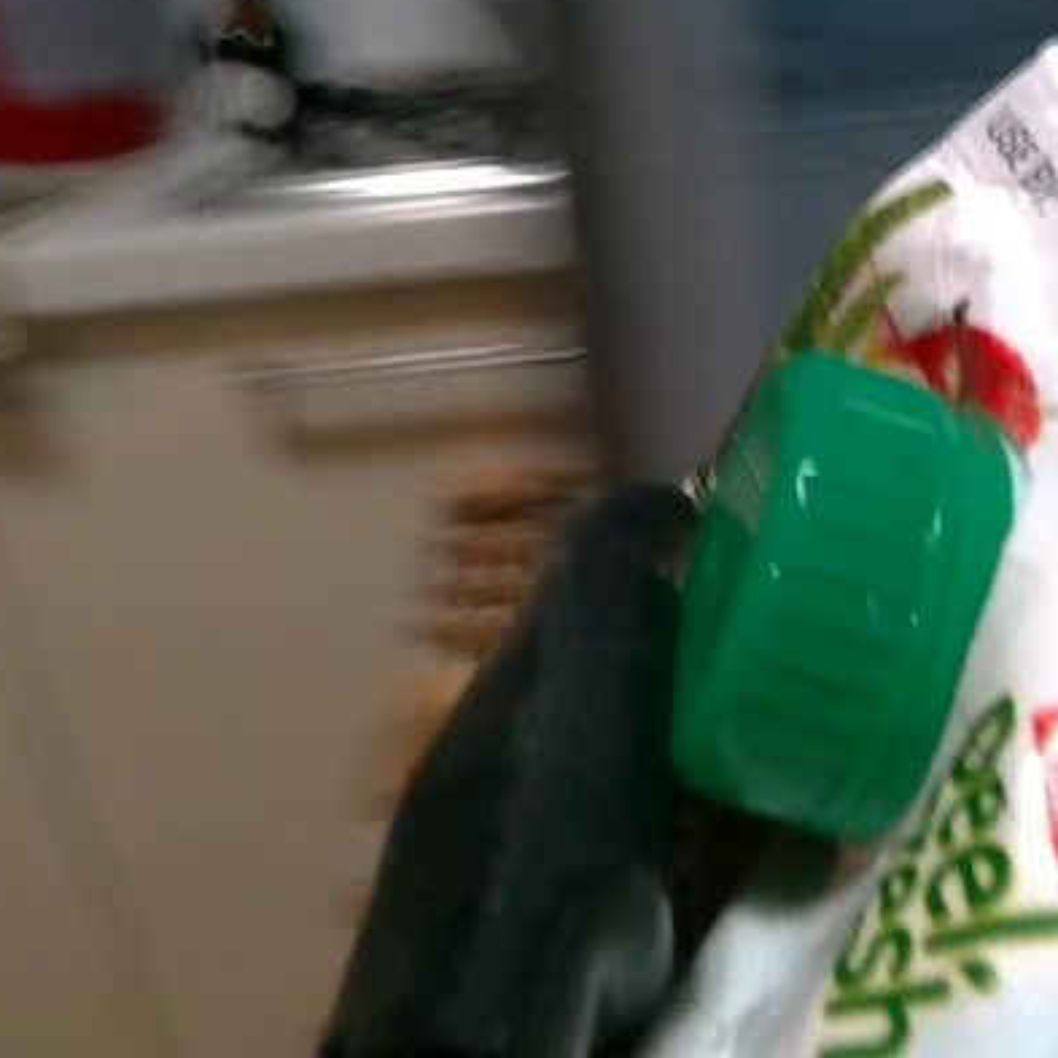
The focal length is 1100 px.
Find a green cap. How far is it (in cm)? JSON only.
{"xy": [862, 504], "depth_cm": 6.1}
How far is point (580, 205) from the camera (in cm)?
18.8
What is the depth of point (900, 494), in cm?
6.1
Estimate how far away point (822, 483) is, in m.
0.06
